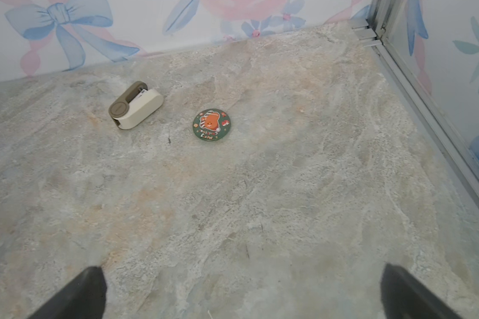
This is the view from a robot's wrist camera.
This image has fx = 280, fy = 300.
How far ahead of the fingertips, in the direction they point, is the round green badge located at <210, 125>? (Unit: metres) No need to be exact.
0.26 metres
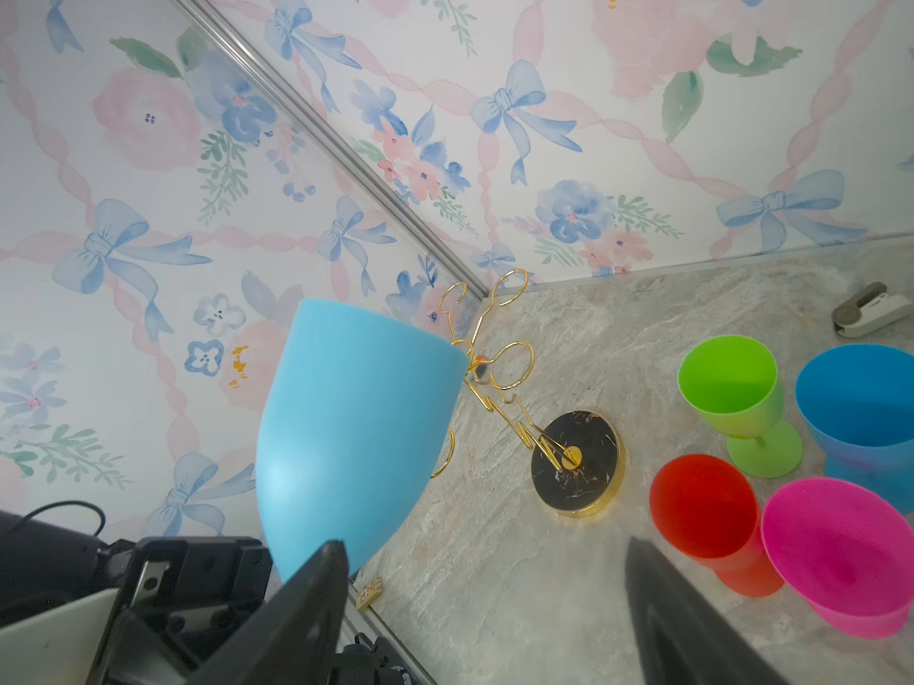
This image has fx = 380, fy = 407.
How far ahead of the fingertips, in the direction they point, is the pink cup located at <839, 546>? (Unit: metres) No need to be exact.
0.15 metres
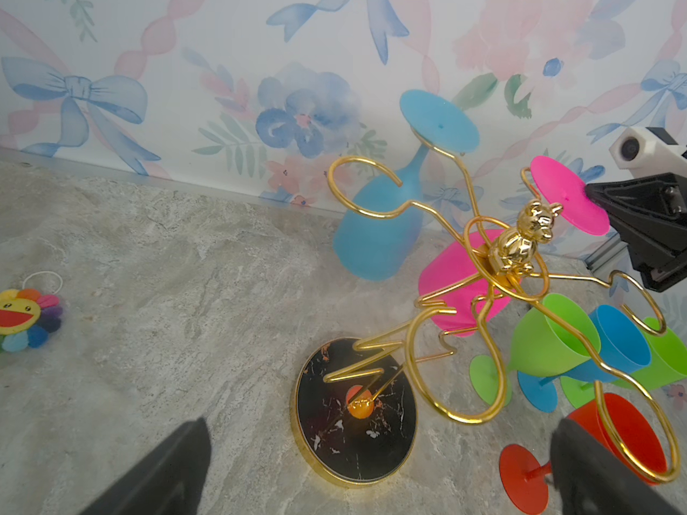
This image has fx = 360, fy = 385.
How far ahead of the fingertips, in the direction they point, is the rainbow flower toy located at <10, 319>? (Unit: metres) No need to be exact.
0.21 metres
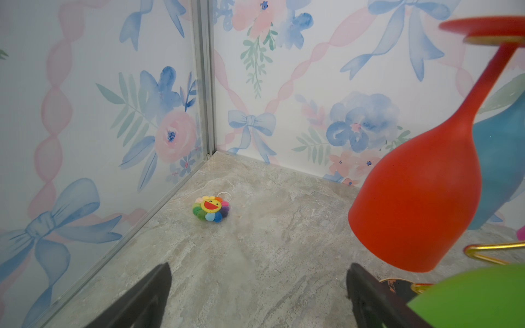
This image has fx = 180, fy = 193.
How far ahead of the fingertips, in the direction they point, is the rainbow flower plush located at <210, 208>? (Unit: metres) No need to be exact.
0.23 metres
